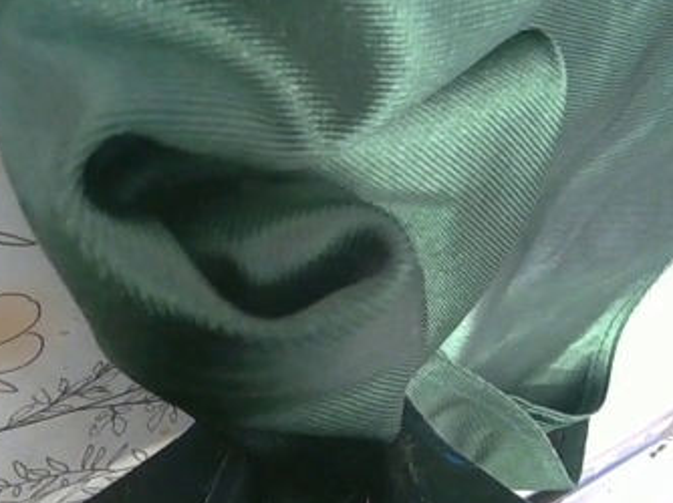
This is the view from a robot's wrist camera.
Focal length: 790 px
gap fingertips the cloth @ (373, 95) (meters):
0.07
